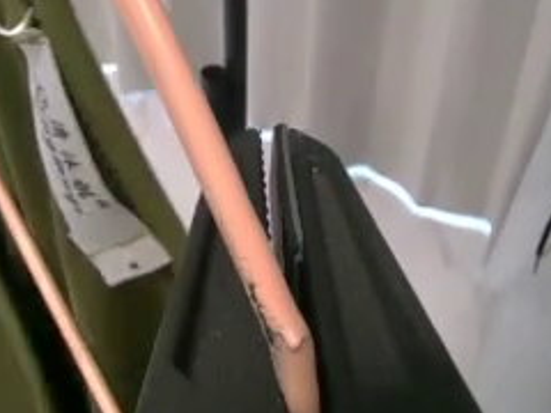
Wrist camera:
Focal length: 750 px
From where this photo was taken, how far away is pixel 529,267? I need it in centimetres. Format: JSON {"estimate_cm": 63.1}
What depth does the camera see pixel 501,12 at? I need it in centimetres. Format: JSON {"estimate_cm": 126.4}
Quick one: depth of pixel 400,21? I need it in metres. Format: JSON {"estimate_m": 1.381}
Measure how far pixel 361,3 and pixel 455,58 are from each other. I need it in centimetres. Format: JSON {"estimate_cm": 19.9}
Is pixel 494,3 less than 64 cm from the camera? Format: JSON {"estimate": false}
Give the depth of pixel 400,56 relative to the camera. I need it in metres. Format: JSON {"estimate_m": 1.431}
